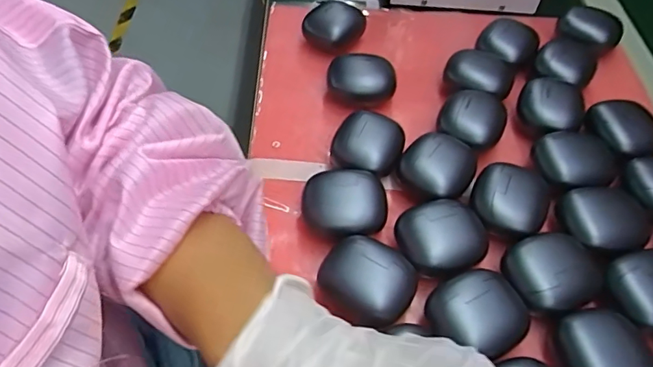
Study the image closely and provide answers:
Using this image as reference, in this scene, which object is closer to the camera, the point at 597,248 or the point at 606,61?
the point at 597,248

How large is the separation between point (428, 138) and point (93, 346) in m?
0.264

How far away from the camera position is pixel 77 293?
0.168m

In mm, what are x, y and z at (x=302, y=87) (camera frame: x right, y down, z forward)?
(-21, -86, 444)

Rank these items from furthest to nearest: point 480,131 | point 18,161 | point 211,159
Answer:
1. point 480,131
2. point 211,159
3. point 18,161

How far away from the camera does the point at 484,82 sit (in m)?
0.412

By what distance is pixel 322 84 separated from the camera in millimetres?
444

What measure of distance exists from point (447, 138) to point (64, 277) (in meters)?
0.277

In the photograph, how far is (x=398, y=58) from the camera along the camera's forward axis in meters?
0.499

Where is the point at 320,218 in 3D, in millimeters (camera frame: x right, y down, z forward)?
(-4, 24, 331)

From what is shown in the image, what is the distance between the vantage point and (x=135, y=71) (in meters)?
0.300

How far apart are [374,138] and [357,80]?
0.069 m

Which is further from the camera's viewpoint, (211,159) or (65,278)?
(211,159)

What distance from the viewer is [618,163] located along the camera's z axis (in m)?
0.377

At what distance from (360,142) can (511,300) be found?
5.82 inches

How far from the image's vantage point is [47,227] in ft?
0.523

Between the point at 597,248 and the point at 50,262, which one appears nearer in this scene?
the point at 50,262

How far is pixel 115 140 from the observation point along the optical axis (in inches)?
10.20

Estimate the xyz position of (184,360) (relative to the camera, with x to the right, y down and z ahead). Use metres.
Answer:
(-0.121, 0.152, 0.425)

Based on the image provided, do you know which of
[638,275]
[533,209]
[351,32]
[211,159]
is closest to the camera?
[211,159]

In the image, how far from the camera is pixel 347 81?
1.338ft

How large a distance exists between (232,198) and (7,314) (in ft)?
0.431
